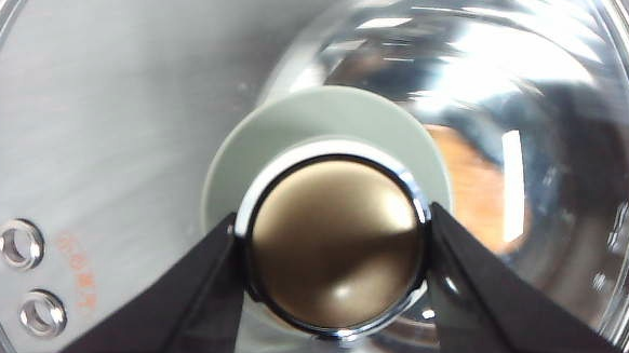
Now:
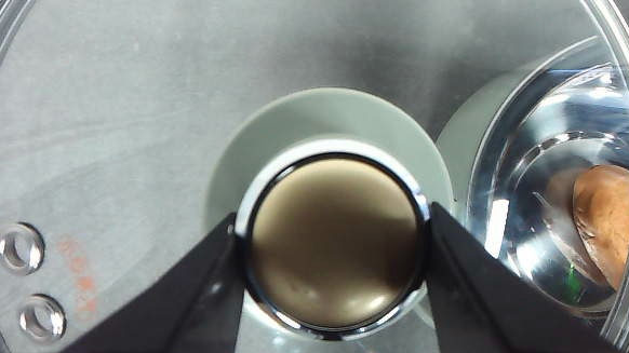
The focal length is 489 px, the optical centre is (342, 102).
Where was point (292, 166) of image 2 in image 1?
moved
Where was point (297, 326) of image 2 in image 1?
moved
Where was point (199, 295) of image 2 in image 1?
on the gripper
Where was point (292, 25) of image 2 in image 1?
[101, 66]
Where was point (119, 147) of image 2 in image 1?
out of view
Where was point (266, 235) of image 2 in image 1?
moved
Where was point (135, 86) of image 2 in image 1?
out of view
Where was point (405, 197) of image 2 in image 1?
moved
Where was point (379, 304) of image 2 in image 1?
moved
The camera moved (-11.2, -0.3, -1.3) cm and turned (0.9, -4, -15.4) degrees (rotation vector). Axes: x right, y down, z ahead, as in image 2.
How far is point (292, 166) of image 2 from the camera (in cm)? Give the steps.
Same point in image 1: it moved, so can't triangulate
Depth by eye ≈ 11.0 cm
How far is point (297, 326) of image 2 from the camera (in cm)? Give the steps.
Same point in image 1: it moved, so can't triangulate
Depth by eye ≈ 10.9 cm
